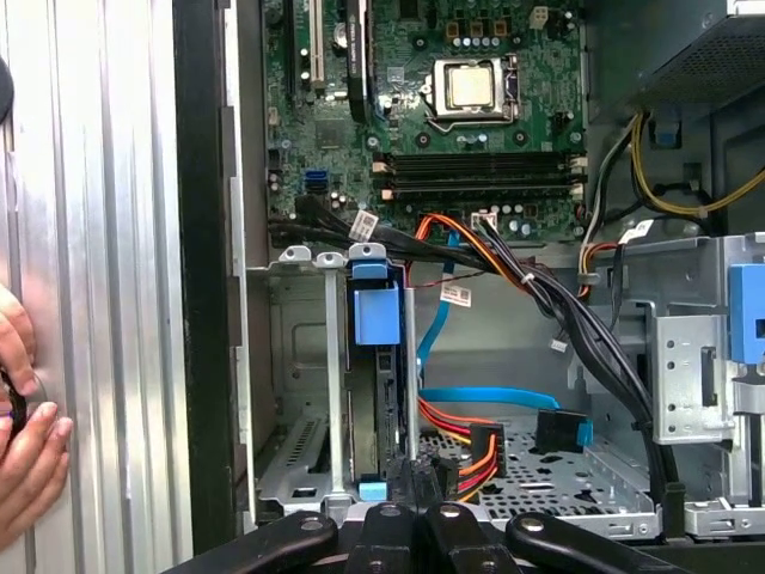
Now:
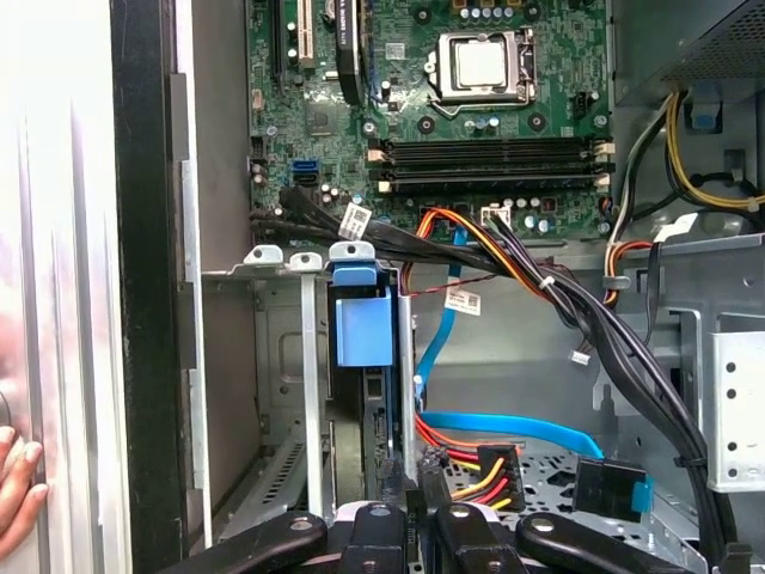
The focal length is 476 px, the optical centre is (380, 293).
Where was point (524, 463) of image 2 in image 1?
[509, 438]
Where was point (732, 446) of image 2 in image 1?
[671, 407]
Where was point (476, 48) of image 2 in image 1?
[467, 72]
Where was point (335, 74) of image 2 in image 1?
[342, 94]
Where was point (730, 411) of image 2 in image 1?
[670, 380]
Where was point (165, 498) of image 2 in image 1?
[218, 450]
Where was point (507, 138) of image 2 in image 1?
[494, 151]
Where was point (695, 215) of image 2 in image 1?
[651, 221]
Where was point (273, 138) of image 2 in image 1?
[287, 150]
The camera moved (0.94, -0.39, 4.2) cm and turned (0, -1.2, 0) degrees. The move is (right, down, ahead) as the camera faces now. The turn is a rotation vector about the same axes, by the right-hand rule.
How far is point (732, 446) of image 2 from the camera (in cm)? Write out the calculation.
In image 1: (671, 407)
Lens distortion: small
With the camera's turn undone = (671, 407) rotated by (0, 1.2, 0) degrees = (685, 409)
Disparity in x = 685 - 732 = -47 px
Pixels from centre = 685 - 380 = 305 px
Depth = (focal length * move right - pixels from centre * move ahead) / disparity = (476 * 0.94 - 305 * 4.2) / (-47) = (447.44 - 1281) / (-47) = -833.56 / (-47) = 17.7 cm
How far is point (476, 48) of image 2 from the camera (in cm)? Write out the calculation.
In image 1: (467, 72)
Lens distortion: small
With the camera's turn undone = (467, 72) rotated by (0, 1.2, 0) degrees = (477, 71)
Disparity in y = 71 - 48 = 23 px
Pixels from centre = 71 - 293 = -222 px
Depth = (focal length * move down - pixels from centre * move ahead) / disparity = (476 * (-0.39) - (-222) * 4.2) / 23 = (-185.64 - (-932.4)) / 23 = 746.76 / 23 = 32.5 cm
